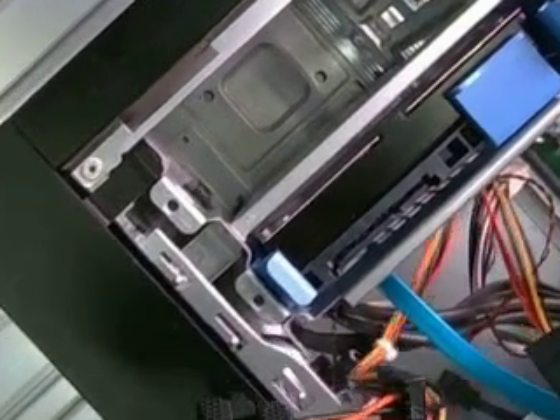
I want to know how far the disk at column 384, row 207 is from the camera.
20.3 centimetres.
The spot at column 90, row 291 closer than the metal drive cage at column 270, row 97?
Yes.
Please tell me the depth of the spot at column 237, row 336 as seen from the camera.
18.6 centimetres.
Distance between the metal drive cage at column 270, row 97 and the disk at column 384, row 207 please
15.8 centimetres.
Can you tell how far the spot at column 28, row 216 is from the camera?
17.4 centimetres.
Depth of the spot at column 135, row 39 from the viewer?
17.3 centimetres.
